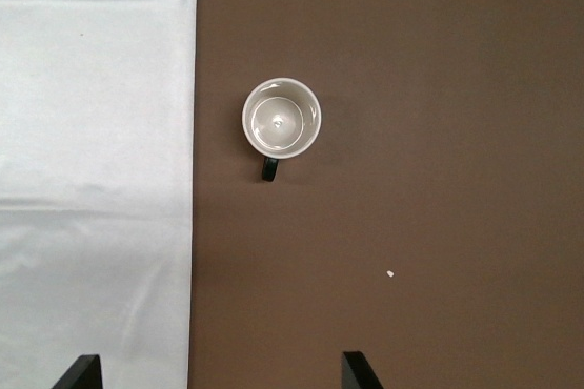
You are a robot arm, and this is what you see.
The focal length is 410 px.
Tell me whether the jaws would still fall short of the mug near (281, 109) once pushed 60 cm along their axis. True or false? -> False.
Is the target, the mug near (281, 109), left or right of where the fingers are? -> Right.
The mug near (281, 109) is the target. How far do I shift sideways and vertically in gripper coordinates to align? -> Right: 5.8 cm and up: 15.2 cm.
